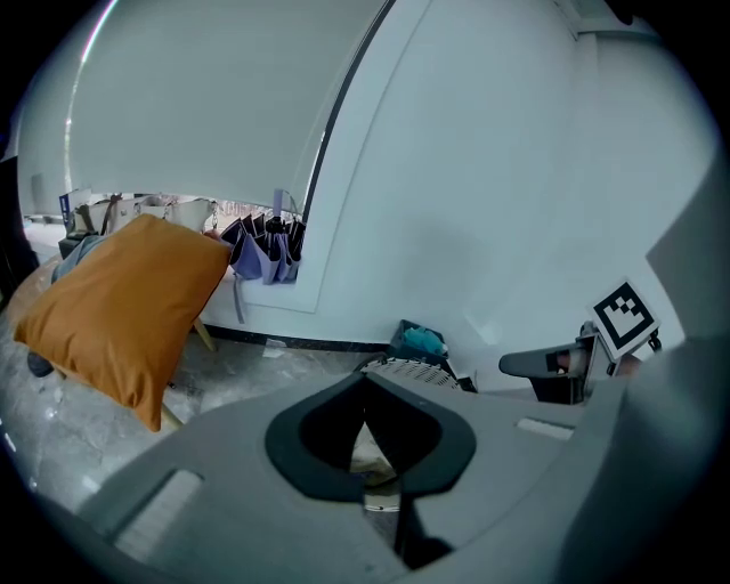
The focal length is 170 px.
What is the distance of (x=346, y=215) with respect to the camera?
1.695 ft

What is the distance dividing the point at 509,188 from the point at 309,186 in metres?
0.813

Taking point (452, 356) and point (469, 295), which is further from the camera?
point (452, 356)

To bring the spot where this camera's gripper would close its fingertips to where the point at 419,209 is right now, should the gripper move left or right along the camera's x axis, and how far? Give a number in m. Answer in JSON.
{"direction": "right", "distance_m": 0.178}

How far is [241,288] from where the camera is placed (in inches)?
22.13

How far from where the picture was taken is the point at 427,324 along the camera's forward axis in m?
0.945

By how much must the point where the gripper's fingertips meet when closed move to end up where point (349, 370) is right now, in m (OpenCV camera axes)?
(-0.090, 0.355, 0.722)

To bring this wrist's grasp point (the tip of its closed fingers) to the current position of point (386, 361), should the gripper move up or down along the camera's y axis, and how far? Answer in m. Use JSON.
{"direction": "down", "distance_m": 0.148}

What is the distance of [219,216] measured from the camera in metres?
0.512

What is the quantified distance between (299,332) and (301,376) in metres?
0.206

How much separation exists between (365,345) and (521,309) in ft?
2.847

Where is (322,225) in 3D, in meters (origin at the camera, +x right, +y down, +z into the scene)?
(-0.132, -0.200, 0.497)

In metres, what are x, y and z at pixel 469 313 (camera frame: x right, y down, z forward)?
(0.639, 0.139, 0.962)

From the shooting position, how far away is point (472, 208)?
0.578 metres

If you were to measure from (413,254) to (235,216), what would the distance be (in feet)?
2.393

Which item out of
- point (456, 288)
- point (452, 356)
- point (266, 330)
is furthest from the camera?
point (452, 356)

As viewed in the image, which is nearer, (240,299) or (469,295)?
(240,299)

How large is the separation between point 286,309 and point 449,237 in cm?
73.2

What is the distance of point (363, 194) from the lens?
489 mm

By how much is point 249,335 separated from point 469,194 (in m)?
1.118

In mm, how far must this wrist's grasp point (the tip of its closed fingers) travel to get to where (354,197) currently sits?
513

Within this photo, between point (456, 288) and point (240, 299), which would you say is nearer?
point (240, 299)

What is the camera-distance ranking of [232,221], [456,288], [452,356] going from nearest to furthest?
[232,221]
[456,288]
[452,356]

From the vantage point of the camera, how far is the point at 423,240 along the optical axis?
62.5 centimetres

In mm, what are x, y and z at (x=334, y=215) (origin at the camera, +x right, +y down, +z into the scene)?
(-93, -228, 487)

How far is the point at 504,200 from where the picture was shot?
57.4 centimetres

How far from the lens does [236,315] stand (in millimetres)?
625
